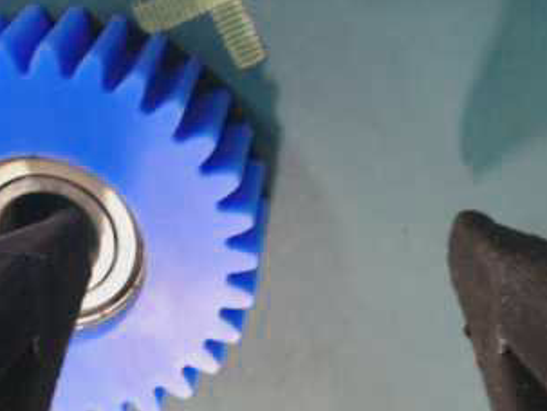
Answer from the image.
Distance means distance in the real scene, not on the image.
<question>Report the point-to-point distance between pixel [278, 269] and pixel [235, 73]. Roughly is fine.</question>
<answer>About 34 millimetres, straight-line.</answer>
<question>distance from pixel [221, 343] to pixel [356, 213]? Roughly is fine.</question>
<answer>Somewhere around 30 millimetres.</answer>
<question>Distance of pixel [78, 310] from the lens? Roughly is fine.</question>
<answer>Somewhere near 162 millimetres.</answer>
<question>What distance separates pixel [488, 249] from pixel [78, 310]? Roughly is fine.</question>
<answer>About 56 millimetres apart.</answer>
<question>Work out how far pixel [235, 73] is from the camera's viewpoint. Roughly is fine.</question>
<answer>It's 177 millimetres away.</answer>
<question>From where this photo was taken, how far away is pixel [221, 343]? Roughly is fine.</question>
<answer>I'd estimate 183 millimetres.</answer>
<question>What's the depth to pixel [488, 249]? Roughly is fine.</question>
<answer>Approximately 147 millimetres.</answer>
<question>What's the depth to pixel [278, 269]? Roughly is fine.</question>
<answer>191 millimetres from the camera.</answer>
